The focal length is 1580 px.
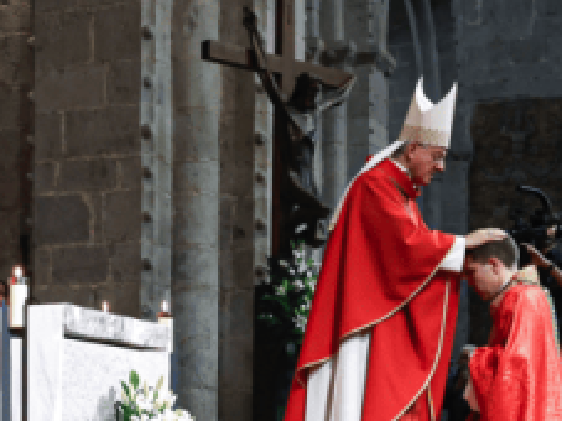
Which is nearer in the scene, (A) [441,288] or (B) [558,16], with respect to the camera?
(A) [441,288]

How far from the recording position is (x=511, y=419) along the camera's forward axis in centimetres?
602

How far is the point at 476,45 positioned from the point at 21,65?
28.5 feet

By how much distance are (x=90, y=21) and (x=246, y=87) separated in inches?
46.1

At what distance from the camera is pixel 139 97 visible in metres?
9.81

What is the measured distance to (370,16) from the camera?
14959mm

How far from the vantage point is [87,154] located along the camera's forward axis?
32.6 ft

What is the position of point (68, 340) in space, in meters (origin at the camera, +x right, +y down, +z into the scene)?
(-0.89, 0.54, 6.55)

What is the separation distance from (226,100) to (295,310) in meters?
1.62

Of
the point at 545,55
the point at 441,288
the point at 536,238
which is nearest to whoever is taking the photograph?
the point at 441,288

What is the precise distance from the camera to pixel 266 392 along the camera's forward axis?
9970 mm

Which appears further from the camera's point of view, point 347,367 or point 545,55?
point 545,55

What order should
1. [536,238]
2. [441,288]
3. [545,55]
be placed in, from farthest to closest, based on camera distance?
[545,55] > [536,238] > [441,288]

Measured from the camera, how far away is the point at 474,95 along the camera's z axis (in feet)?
59.8

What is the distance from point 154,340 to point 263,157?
337cm

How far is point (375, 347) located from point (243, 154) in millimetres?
4348

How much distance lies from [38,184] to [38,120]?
421 millimetres

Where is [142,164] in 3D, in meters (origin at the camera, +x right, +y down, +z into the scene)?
(-0.86, -0.28, 9.79)

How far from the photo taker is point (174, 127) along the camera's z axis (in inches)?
401

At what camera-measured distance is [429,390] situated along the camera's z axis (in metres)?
6.25

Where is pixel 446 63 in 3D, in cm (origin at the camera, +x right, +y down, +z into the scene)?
(190, -169, 1830)

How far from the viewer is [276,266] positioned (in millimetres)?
9919

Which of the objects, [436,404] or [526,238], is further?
[526,238]
